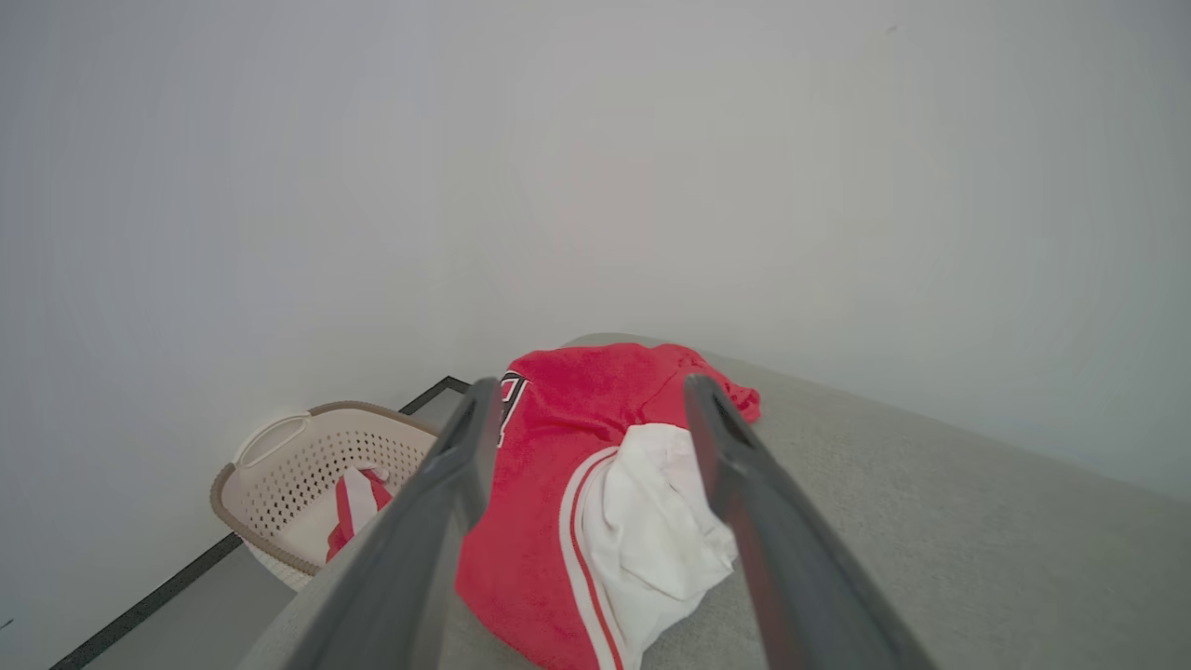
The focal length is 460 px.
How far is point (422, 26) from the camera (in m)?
0.653
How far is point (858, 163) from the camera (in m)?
0.503
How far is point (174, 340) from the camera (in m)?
0.496
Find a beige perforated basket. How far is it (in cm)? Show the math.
Position in the image: (287, 466)
Opposite edges: (245, 542), (380, 407)
Size in pixels = sqrt((380 - 245)**2 + (542 - 407)**2) = 191 px
Physical size ~ 24.8 cm
Distance from the camera = focal length * physical size / size in pixels = 460 * 24.8 / 191 = 59.7 cm
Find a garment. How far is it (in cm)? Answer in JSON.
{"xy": [584, 392], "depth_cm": 34.6}
